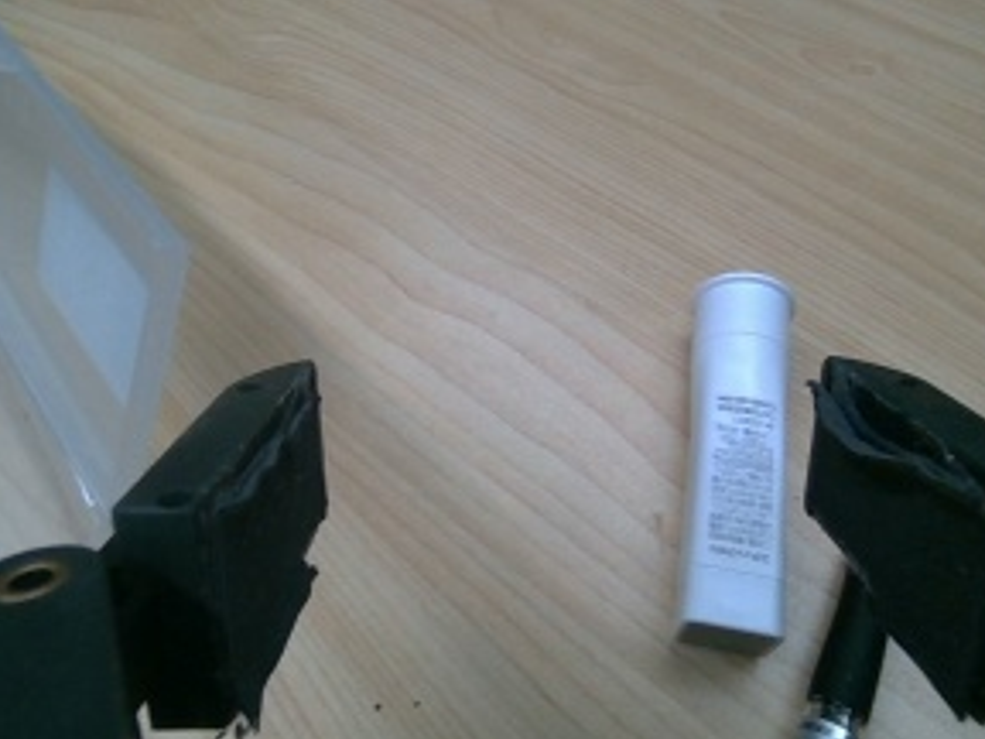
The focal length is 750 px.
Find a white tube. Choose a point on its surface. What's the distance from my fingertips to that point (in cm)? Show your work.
Where the fingertips would meet: pixel (560, 395), depth ≈ 11.2 cm
White tube: pixel (737, 456), depth ≈ 16.4 cm
Forward = object depth - fingertip depth = 16.4 - 11.2 = 5.2 cm
Right of the fingertips ≈ 4.3 cm
Down from the fingertips ≈ 1.7 cm
Distance = √(forward² + right² + down²) = √(5.2² + 4.3² + 1.7²) = 7.0 cm
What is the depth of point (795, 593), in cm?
16.8
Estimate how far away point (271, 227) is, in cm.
24.1
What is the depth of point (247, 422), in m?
0.081
